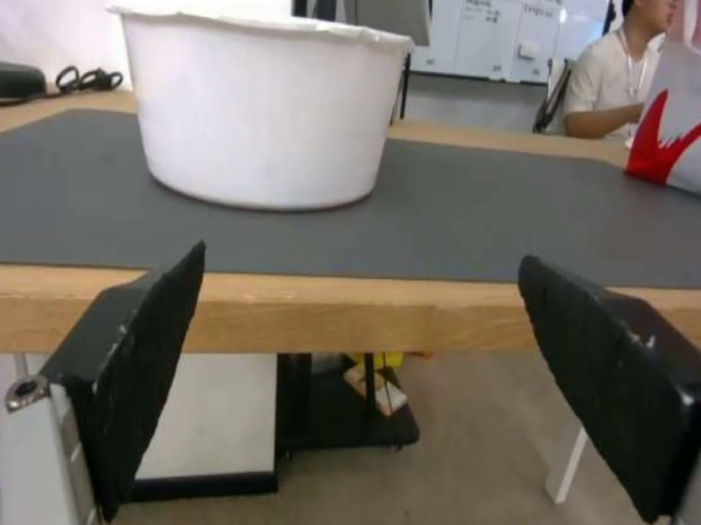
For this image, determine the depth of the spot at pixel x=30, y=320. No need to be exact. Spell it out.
one hundred ninety-three millimetres
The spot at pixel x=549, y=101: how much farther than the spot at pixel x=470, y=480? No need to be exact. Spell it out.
one thousand fifty-six millimetres
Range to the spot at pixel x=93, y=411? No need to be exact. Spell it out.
seventy-four millimetres
